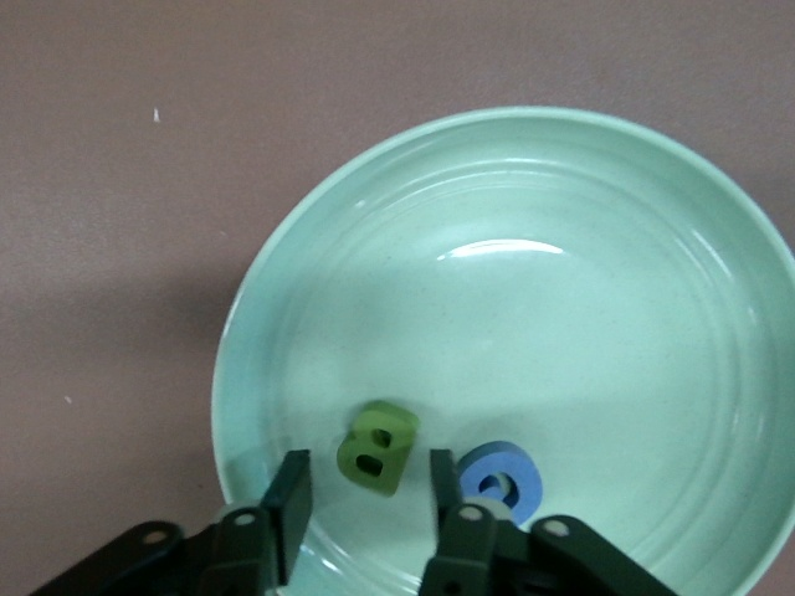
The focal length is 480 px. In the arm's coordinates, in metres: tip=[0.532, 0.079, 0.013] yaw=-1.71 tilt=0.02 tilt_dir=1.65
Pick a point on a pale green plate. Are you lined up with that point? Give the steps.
Pale green plate: pixel (542, 278)
Spot straight below the gripper: (369, 466)
Gap right in the picture ≈ 0.062 m
Gap up in the picture ≈ 0.065 m
Picture right, in the arm's axes = (cos(yaw), sin(yaw)) = (cos(-1.71), sin(-1.71)) = (-0.139, -0.990)
Picture up, in the arm's axes = (-sin(yaw), cos(yaw)) = (0.990, -0.139)
Move = gap right × picture right + gap up × picture up = 0.062 × (-0.139, -0.990) + 0.065 × (0.990, -0.139) = (0.056, -0.070) m
Goal = tip + move = (0.532, 0.079) + (0.056, -0.070) = (0.588, 0.009) m
Distance to move = √(0.056² + (-0.070)²) = 0.090 m
Lined up (within 0.02 m)? 0.090 ≥ 0.02, so no
